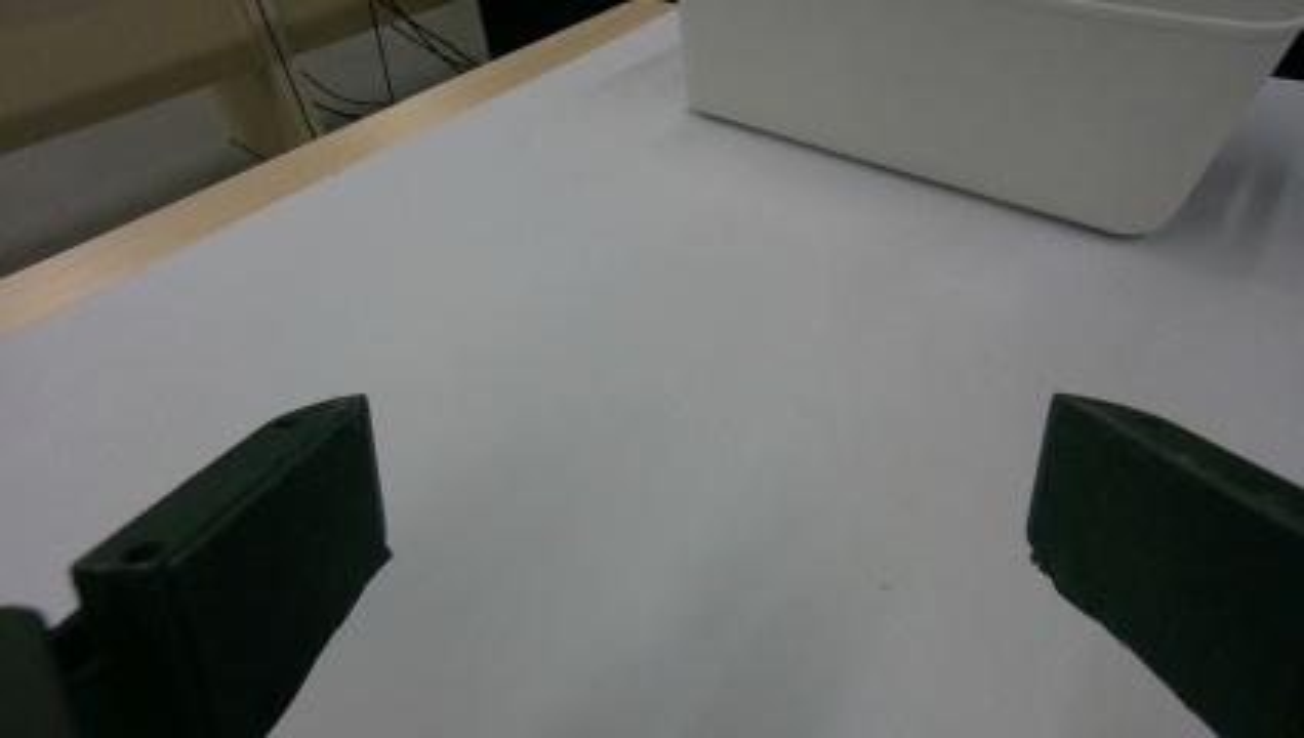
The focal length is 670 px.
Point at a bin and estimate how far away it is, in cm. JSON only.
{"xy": [988, 93], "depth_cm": 30.0}
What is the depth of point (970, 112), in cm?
30.9
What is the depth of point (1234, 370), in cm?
25.2
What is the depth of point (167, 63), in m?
1.334
